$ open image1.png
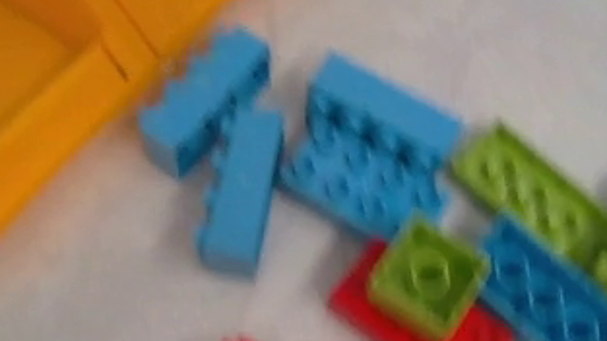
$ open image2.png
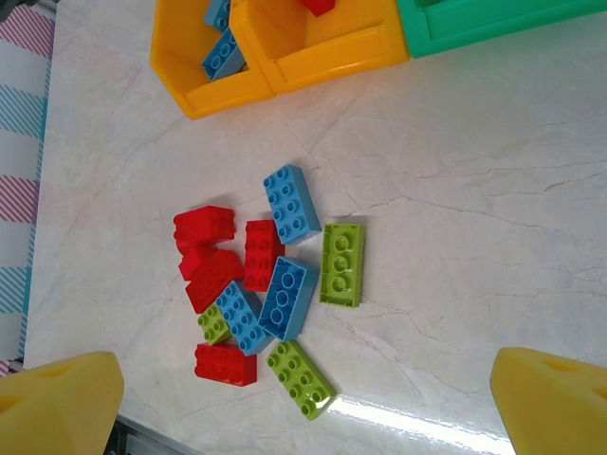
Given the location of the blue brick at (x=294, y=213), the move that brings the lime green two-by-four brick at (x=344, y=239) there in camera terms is 4.0 cm to the left, 2.1 cm up and 2.2 cm forward.
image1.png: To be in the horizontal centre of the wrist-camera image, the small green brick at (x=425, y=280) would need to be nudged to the left.
